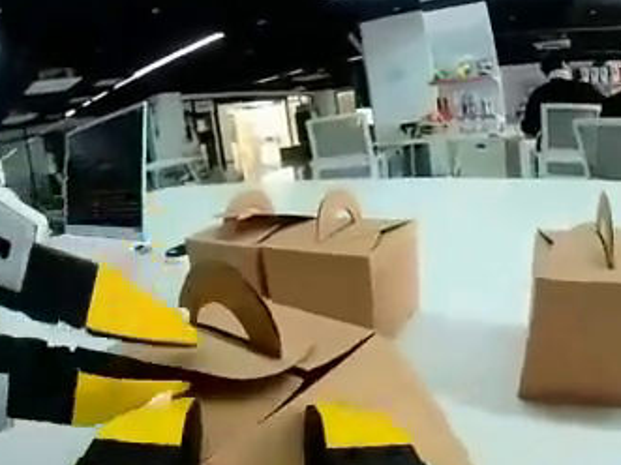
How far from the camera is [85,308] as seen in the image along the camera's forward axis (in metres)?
0.100

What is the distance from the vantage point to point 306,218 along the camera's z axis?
37.4cm

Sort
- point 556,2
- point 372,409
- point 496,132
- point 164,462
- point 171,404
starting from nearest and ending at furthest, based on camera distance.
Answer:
1. point 164,462
2. point 171,404
3. point 372,409
4. point 496,132
5. point 556,2

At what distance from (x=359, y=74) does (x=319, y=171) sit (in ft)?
9.643

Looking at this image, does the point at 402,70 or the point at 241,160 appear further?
the point at 241,160

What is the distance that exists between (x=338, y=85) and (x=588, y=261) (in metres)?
5.473

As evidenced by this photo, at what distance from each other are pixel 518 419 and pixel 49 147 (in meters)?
5.779

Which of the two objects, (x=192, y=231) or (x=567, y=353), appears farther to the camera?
(x=192, y=231)

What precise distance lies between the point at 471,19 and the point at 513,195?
11.921ft

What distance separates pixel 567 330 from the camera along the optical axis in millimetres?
188

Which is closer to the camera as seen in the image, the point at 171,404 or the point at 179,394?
the point at 171,404

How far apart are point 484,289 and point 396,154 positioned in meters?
4.066

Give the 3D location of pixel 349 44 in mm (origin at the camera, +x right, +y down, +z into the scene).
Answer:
(611, -2581, 5016)

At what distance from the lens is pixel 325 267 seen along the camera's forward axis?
11.24 inches

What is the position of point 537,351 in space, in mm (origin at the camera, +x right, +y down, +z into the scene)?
(137, 70, 200)

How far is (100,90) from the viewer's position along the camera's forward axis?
471.6 cm

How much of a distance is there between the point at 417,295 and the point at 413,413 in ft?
0.759

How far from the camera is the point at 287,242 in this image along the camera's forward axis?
1.039 ft

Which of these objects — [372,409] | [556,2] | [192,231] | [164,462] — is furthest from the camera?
[556,2]

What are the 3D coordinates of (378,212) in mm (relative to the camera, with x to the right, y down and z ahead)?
(132, -38, 764)

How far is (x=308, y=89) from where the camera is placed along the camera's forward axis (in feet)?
17.115

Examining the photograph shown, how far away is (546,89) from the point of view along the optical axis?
2.164 m

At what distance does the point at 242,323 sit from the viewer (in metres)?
0.145
